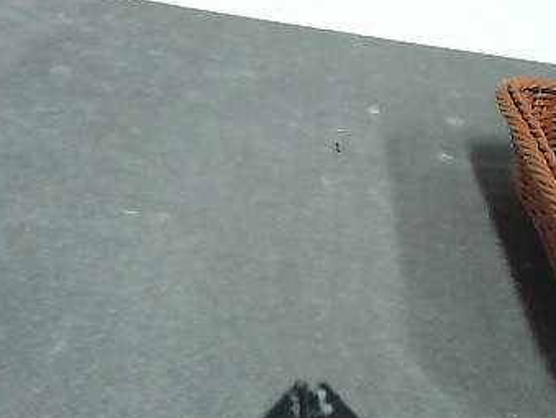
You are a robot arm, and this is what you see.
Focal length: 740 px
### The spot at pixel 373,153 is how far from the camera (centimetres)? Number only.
50.8

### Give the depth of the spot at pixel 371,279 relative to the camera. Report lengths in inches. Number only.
14.8

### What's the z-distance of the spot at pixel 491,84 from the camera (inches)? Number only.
26.4

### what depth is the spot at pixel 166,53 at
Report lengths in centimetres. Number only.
62.5

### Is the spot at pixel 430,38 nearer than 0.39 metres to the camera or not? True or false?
False.

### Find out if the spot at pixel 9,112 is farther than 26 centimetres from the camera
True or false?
True.

